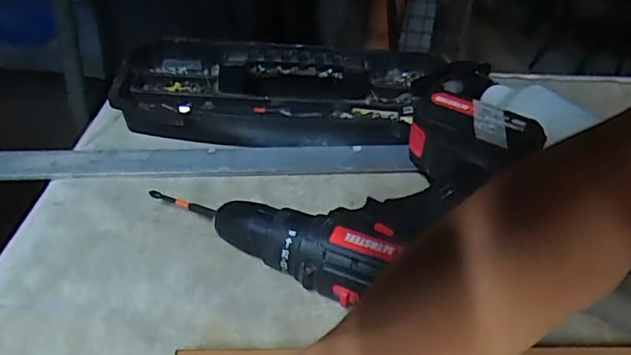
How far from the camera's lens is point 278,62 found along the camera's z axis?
56.1 centimetres

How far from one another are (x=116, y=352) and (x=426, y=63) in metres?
0.468

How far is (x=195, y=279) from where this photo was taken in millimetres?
384

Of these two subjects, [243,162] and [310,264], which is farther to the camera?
[243,162]

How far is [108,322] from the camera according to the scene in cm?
34.6

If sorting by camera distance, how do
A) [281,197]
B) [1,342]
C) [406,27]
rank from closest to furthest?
[1,342] < [281,197] < [406,27]

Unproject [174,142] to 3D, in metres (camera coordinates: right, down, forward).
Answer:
(-0.138, -0.034, 0.521)

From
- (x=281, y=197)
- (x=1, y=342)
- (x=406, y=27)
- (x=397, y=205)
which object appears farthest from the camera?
(x=406, y=27)

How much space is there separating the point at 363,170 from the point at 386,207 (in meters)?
0.109

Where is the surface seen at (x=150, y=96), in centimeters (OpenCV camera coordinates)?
(-17.3, -8.5, 56.0)

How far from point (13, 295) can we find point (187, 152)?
0.197 m

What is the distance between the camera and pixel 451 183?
1.345ft

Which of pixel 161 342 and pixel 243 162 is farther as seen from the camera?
pixel 243 162

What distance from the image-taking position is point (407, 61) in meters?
0.639

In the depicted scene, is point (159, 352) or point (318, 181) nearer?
point (159, 352)

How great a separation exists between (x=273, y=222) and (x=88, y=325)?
0.445 ft

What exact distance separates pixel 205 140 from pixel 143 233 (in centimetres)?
14.0

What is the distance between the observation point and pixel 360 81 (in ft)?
2.012

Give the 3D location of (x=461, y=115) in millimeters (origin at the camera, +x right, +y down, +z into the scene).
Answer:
(121, -52, 444)

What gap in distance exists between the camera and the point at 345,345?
0.212m

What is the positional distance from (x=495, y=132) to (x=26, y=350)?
364 mm

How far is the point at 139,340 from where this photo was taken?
337 millimetres

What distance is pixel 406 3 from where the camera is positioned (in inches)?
70.25
